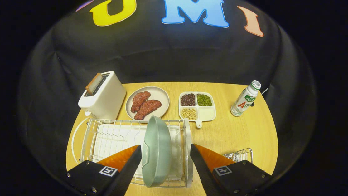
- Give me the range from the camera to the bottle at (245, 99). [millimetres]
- Roughly 309 mm from the viewpoint.
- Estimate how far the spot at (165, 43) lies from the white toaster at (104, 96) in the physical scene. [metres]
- About 0.411 m apart.
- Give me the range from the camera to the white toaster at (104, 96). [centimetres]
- 31.9 cm, roughly.
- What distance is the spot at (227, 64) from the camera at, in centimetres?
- About 55.3 cm.
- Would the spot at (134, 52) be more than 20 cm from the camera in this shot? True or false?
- true
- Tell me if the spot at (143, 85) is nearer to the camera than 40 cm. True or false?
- false
